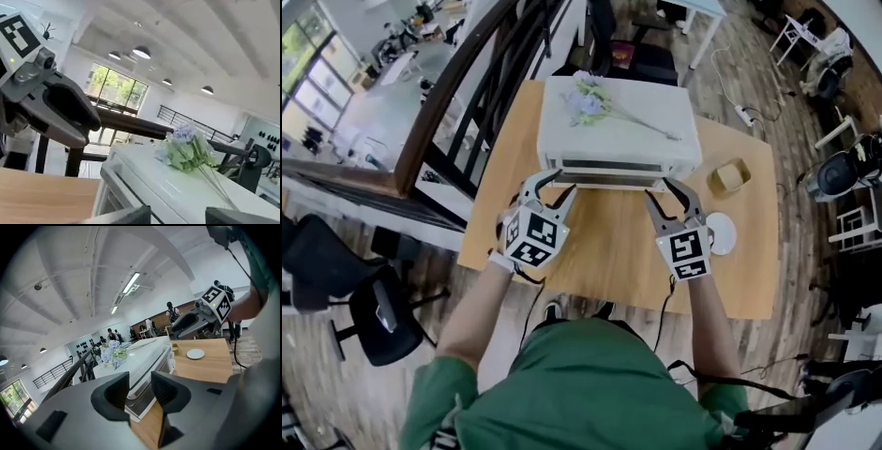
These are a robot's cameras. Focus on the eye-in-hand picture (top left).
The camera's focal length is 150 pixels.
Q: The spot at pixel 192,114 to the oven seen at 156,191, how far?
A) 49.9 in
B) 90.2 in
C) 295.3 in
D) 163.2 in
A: C
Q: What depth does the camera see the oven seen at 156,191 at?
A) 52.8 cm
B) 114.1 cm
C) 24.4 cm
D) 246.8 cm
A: C
